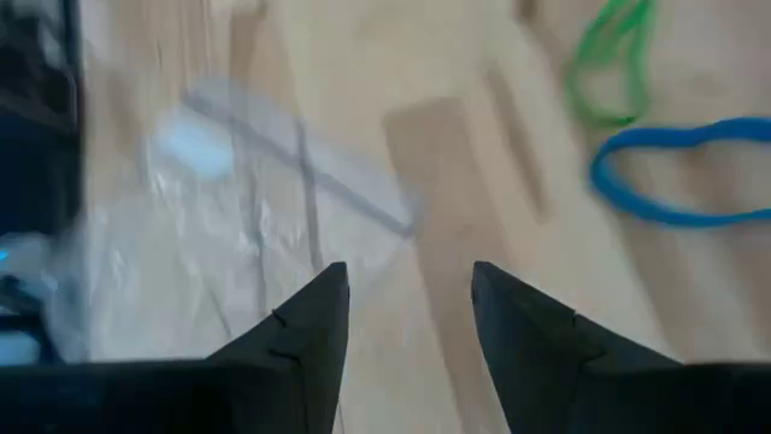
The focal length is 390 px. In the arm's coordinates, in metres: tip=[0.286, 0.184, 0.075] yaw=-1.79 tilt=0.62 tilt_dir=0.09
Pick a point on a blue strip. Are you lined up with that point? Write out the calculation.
Blue strip: pixel (742, 128)
Going straight down, the gripper lands at: (442, 292)
Error right in the image ≈ 0.143 m
Error up in the image ≈ 0.075 m
Image right, in the arm's axes = (cos(yaw), sin(yaw)) = (cos(-1.79), sin(-1.79)) = (-0.217, -0.976)
Image up, in the arm's axes = (-sin(yaw), cos(yaw)) = (0.976, -0.217)
Move = error right * image right + error up * image up = 0.143 * (-0.217, -0.976) + 0.075 * (0.976, -0.217) = (0.042, -0.156) m
Goal = tip + move = (0.286, 0.184) + (0.042, -0.156) = (0.328, 0.028) m
Length of the move = sqrt(0.042^2 + (-0.156)^2) = 0.162 m
Lined up (within 0.02 m)? 0.162 >= 0.02, so no
